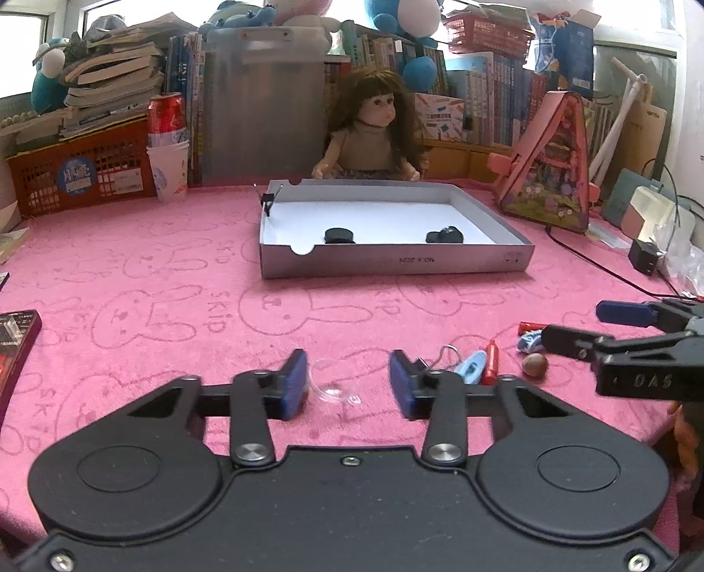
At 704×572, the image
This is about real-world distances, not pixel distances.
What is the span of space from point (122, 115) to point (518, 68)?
0.852 metres

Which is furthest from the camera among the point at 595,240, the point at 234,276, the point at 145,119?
the point at 595,240

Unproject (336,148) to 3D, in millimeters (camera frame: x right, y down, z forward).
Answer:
(-24, -222, 537)

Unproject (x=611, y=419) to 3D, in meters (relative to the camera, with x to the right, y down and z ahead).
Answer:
(0.198, 0.109, 0.173)

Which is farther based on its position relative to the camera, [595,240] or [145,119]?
[595,240]

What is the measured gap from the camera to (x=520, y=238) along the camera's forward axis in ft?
1.198

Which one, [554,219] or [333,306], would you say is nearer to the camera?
[333,306]

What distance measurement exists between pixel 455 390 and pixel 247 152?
58.2 cm

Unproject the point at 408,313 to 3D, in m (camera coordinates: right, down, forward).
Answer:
(0.049, 0.030, 0.275)

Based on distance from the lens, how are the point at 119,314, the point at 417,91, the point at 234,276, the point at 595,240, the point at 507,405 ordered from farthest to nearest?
the point at 417,91 → the point at 595,240 → the point at 234,276 → the point at 119,314 → the point at 507,405

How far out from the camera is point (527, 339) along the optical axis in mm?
234

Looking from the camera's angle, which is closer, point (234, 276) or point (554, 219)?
point (234, 276)

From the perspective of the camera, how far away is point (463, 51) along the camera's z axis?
0.625m

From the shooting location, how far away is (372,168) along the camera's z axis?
0.548 meters

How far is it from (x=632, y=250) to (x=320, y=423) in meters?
0.603

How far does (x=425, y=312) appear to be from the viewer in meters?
0.277

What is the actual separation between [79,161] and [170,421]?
662 mm

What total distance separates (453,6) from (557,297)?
759mm

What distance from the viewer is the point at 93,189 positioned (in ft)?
1.564

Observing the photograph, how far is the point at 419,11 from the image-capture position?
0.522m

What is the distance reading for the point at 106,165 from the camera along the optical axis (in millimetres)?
464

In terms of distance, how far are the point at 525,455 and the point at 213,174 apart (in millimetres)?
615

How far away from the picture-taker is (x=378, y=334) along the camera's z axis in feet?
0.817
